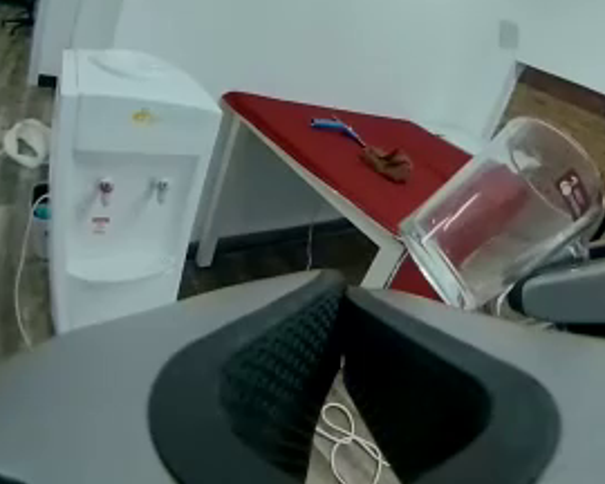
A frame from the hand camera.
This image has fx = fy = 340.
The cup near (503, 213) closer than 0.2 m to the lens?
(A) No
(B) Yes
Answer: (B) Yes
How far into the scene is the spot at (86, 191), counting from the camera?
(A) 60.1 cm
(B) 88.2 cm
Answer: (A) 60.1 cm
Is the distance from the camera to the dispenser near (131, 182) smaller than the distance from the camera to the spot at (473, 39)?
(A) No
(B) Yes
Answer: (B) Yes
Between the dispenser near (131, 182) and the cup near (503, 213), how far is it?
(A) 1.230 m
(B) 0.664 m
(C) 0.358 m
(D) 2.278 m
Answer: (B) 0.664 m
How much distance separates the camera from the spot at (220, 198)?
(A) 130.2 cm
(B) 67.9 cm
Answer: (A) 130.2 cm
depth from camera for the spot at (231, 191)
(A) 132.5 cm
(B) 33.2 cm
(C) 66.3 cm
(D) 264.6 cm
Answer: (A) 132.5 cm
